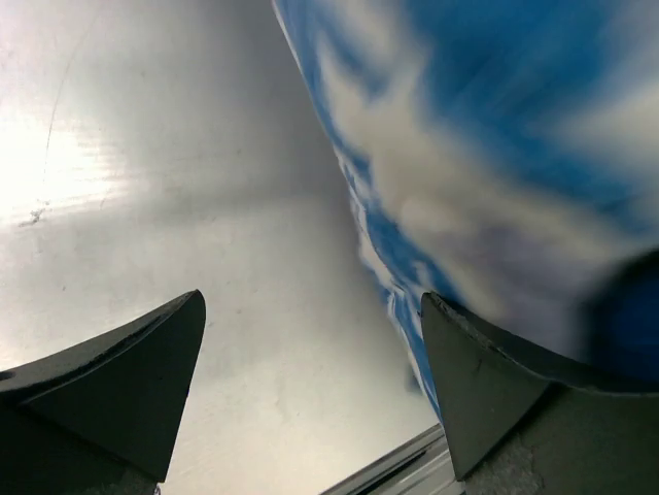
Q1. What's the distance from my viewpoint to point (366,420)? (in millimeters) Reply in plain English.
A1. In this image, the depth of point (366,420) is roughly 398 mm.

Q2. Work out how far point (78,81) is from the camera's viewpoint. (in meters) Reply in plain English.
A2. Along the camera's viewing axis, point (78,81) is 0.248 m out.

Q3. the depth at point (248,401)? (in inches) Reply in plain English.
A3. From where the picture was taken, point (248,401) is about 13.0 in away.

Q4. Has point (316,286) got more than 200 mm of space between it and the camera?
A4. yes

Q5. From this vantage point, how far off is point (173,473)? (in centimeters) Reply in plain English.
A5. Measured from the camera, point (173,473) is 30.2 cm away.

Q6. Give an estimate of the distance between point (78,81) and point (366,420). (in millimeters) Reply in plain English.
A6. The distance separating point (78,81) and point (366,420) is roughly 364 mm.

